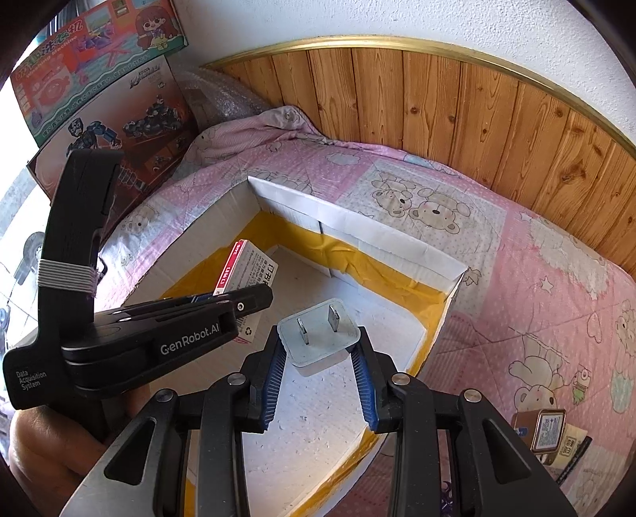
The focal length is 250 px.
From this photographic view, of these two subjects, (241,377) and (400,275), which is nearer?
(241,377)

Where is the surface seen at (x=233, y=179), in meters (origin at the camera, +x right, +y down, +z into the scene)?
(-0.172, -0.186, 0.461)

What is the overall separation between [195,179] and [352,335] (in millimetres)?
505

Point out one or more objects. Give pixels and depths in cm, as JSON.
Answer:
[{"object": "wooden wall panel", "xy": [437, 103], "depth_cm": 29.0}, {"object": "pink teddy-bear quilt", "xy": [516, 254], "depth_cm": 26.5}, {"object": "white plug adapter", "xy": [318, 337], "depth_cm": 10.2}]

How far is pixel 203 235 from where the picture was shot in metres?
0.226

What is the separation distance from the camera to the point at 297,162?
1.471ft

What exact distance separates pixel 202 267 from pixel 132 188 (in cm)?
47.3

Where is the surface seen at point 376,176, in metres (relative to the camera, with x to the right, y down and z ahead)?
(0.101, -0.160, 0.390)

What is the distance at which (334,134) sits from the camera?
1.527 ft

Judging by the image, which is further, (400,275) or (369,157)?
(369,157)

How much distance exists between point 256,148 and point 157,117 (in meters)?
0.317

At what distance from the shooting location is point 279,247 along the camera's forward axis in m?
0.329

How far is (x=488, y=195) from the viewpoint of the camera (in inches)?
12.82

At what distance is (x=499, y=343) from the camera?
213 mm

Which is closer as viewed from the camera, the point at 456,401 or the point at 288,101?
the point at 456,401

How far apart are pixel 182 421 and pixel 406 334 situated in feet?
0.745

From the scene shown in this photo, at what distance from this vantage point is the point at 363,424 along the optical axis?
0.655 feet

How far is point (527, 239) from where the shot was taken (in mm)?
273
